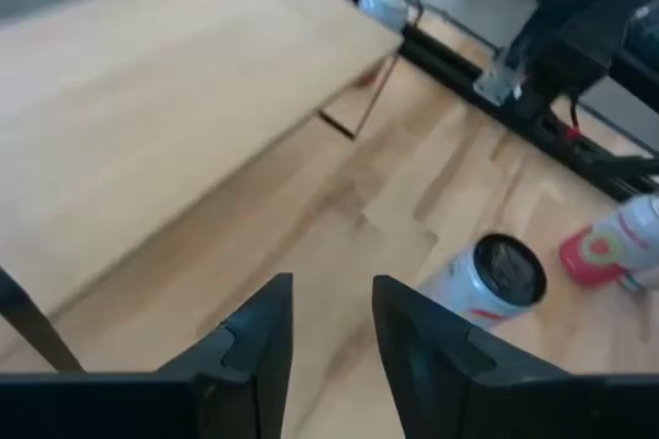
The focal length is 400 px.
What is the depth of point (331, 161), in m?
0.492
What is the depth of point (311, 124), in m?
0.518
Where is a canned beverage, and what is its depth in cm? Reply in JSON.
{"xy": [486, 286], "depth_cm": 25.3}
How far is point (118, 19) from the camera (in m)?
0.310
